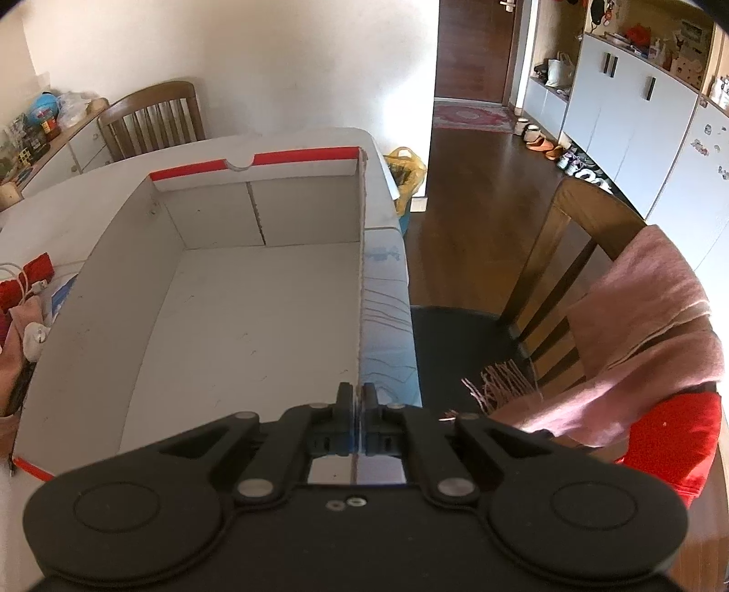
Query: Identify the one closer to the camera: the pink scarf located at (638, 319) or point (190, 372).
Result: point (190, 372)
Query: Can you see whether point (438, 63) or point (378, 154) is farther from the camera?
Result: point (438, 63)
Query: Estimate depth: point (506, 67). (Unit: cm)
Result: 217.5cm
Query: I'd like the distance from the camera to point (378, 167). (Unit: cm)
Result: 44.2cm
Query: Which one is more in the foreground, point (477, 102) or point (607, 93)?
Result: point (607, 93)
